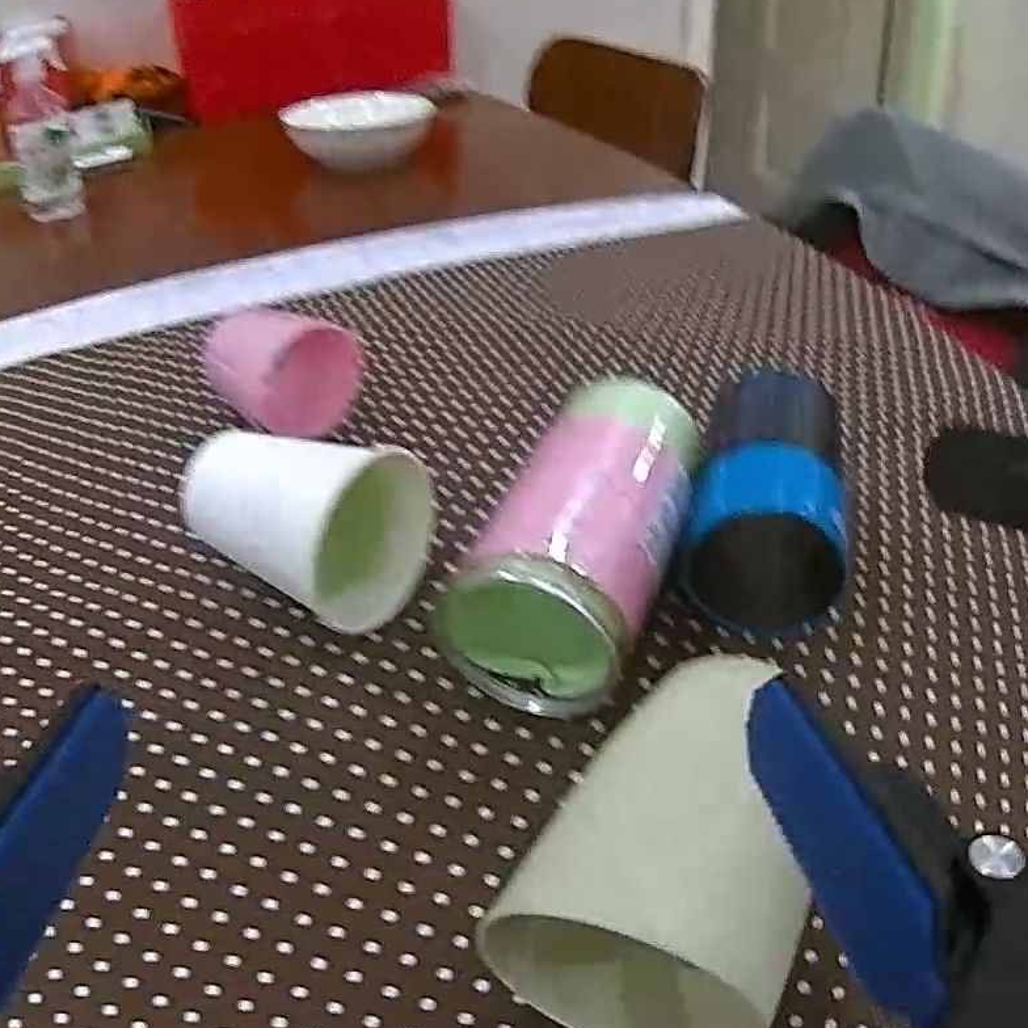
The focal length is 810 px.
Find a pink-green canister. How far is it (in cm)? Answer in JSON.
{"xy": [546, 607], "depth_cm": 26.3}
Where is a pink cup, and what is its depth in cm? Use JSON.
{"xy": [283, 371], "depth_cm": 42.0}
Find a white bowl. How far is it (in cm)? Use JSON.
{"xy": [363, 129], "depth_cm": 78.8}
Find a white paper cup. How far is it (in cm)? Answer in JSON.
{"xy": [648, 921], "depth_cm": 15.0}
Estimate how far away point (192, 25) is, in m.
0.997
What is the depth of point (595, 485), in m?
0.286
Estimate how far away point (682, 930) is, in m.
0.147
